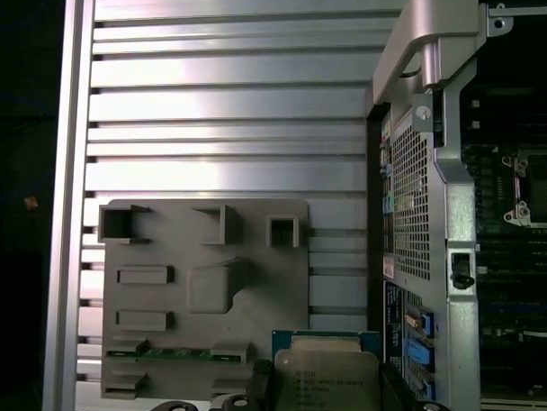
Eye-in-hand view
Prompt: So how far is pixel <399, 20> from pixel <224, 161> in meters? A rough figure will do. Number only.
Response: 0.22

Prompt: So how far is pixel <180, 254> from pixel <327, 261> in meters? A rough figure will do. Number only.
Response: 0.15

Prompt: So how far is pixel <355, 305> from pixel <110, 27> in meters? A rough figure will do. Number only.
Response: 0.42

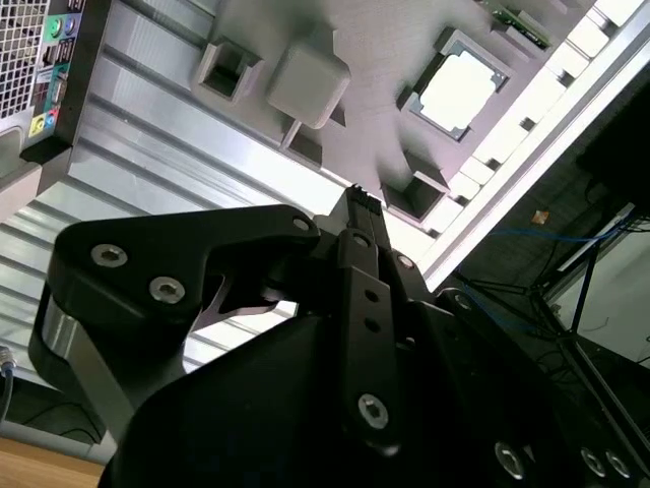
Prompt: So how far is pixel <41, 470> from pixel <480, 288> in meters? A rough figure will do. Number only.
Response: 1.26

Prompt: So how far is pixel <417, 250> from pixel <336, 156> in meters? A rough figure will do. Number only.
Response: 0.12

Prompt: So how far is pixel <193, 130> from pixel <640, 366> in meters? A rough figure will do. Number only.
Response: 1.76

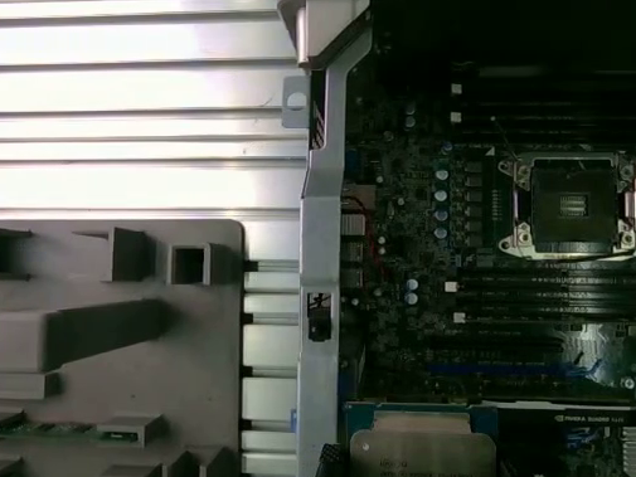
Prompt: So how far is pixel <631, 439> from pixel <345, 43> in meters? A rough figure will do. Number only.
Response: 0.31

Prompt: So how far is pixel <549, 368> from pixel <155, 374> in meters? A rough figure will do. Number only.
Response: 0.28

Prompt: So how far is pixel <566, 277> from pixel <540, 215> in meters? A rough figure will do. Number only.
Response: 0.05

